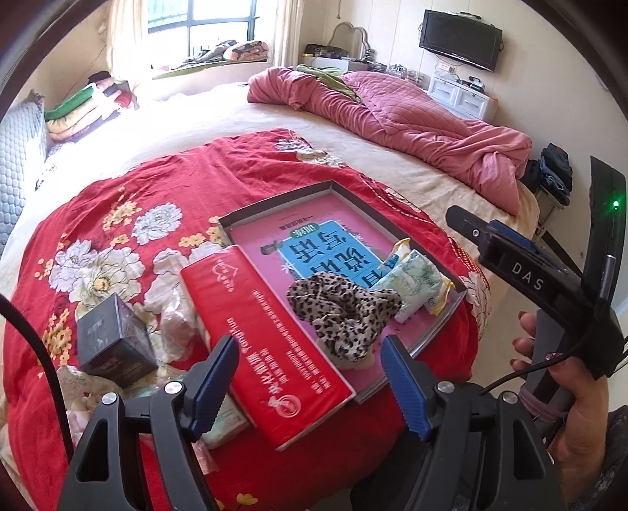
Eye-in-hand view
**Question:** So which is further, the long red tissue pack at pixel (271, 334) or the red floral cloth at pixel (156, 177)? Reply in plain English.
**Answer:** From the camera's viewpoint, the farther of the long red tissue pack at pixel (271, 334) and the red floral cloth at pixel (156, 177) is the red floral cloth.

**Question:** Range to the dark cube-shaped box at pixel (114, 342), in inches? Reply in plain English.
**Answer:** The distance between the lens and the dark cube-shaped box at pixel (114, 342) is 6.6 in.

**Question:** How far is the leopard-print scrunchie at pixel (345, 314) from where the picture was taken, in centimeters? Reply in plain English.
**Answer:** In camera coordinates, the leopard-print scrunchie at pixel (345, 314) has a depth of 23.0 cm.

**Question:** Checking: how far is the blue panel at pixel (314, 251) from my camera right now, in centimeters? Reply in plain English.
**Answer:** Measured from the camera, the blue panel at pixel (314, 251) is 34.1 cm away.

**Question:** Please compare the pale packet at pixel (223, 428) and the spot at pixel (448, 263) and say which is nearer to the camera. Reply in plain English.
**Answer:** Of the pale packet at pixel (223, 428) and the spot at pixel (448, 263), the shallower in depth is the pale packet at pixel (223, 428).

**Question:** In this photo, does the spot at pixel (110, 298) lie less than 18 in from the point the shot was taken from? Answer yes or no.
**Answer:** yes

